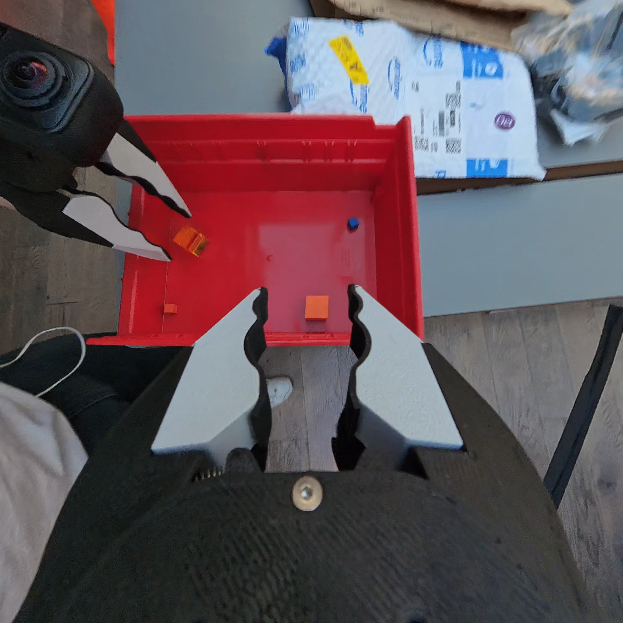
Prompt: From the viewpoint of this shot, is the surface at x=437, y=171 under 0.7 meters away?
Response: yes

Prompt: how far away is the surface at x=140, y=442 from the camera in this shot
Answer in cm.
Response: 6.3 centimeters

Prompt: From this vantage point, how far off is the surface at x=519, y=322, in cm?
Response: 117.4 centimeters

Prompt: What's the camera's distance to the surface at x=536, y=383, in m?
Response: 1.136 meters

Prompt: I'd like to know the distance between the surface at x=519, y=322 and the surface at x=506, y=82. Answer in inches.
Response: 45.2 inches

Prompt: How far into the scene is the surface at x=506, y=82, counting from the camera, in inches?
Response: 12.7 inches

